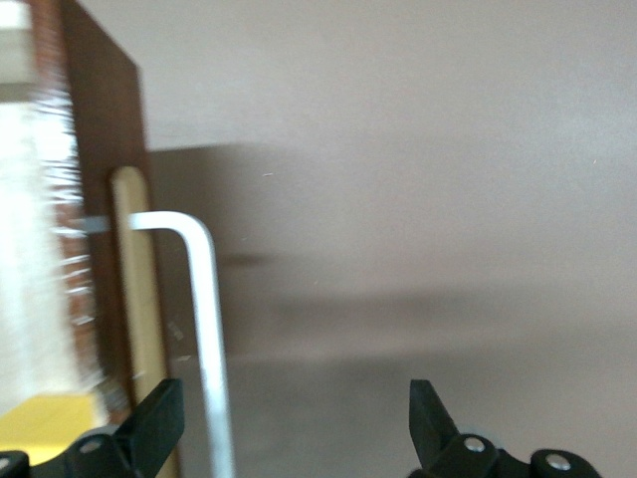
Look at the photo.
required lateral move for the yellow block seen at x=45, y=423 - left
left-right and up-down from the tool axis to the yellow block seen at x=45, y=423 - 119 mm to the left / 24 mm down
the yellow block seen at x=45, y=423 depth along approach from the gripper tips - 13 mm
